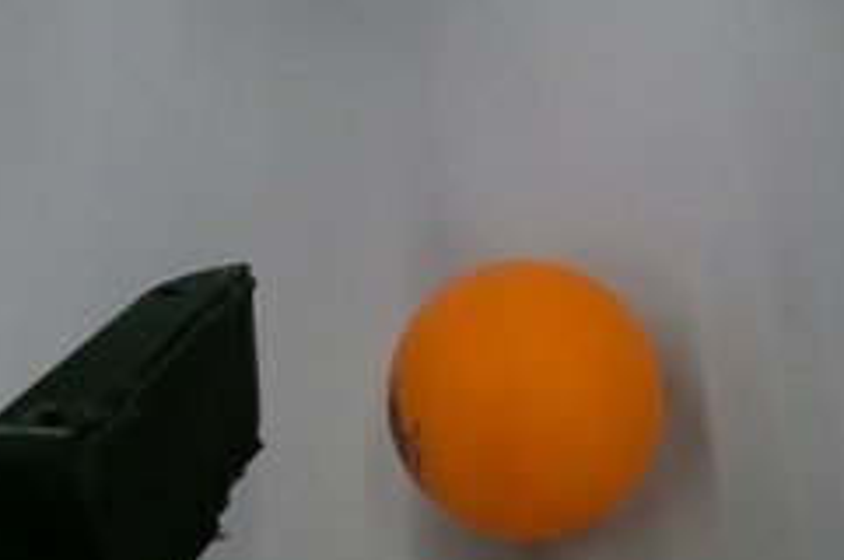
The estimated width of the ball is 38 millimetres.
